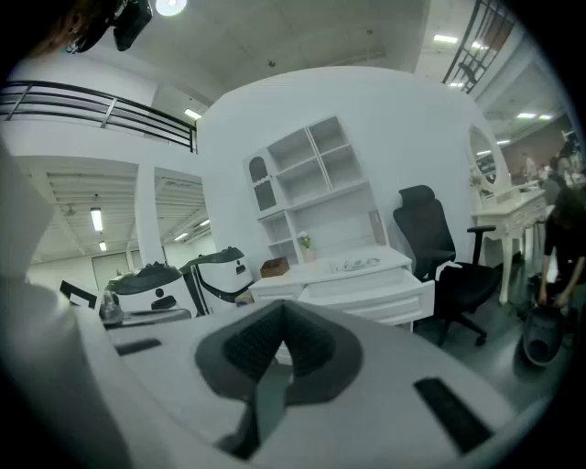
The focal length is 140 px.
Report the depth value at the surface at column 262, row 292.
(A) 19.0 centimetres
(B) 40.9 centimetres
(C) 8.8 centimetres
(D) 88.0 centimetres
D

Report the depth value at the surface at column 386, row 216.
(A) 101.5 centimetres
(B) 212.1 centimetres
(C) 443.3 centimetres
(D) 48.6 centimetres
A

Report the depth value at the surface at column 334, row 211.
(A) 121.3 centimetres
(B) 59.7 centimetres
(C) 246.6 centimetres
A

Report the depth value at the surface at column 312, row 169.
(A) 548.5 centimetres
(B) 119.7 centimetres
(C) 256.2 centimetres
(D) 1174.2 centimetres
B

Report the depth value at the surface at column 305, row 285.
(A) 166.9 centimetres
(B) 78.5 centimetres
B

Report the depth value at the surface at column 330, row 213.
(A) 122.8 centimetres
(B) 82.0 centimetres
A

